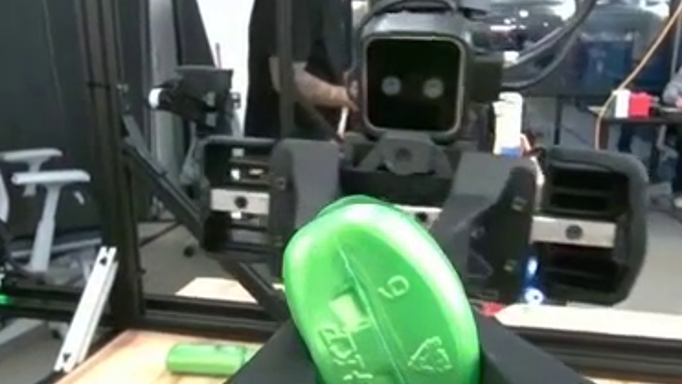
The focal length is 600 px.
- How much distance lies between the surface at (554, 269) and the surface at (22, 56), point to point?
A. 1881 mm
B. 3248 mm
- B. 3248 mm
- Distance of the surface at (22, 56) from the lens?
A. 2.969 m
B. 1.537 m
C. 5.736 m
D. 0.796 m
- A. 2.969 m
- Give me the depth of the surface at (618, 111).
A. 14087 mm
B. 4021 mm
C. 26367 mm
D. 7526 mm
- B. 4021 mm
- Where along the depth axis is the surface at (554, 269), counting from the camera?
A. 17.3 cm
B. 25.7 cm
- B. 25.7 cm
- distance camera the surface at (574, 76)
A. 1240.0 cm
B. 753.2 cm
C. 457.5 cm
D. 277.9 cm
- C. 457.5 cm
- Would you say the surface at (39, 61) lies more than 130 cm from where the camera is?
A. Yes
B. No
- A. Yes
